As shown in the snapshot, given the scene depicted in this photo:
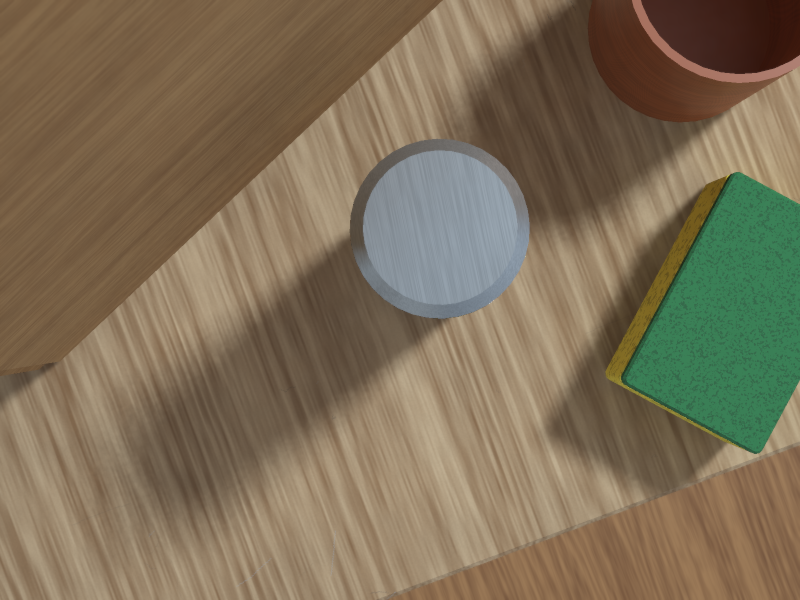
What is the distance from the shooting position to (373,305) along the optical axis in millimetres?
455

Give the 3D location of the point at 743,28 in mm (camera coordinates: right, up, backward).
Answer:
(141, 111, -452)

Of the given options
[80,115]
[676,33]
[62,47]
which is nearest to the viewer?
[62,47]

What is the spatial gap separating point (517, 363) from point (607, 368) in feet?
0.120

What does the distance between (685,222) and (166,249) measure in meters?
0.210

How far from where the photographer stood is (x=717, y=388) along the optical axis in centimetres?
41.6

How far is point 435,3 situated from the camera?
450 millimetres

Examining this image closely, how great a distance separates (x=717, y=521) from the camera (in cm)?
115.3

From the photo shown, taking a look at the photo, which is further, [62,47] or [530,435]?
[530,435]

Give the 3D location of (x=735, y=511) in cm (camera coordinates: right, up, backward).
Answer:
(35.0, -22.1, -115.4)

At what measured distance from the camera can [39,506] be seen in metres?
0.455

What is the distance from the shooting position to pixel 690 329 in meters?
0.416

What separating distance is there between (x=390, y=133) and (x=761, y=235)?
0.499 feet

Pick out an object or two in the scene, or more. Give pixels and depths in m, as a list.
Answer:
- can [439, 228]: 0.321 m

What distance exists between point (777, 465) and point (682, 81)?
0.855 metres

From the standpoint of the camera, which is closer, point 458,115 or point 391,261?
point 391,261

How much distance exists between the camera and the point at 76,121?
0.248 m

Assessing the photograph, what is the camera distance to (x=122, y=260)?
1.291ft
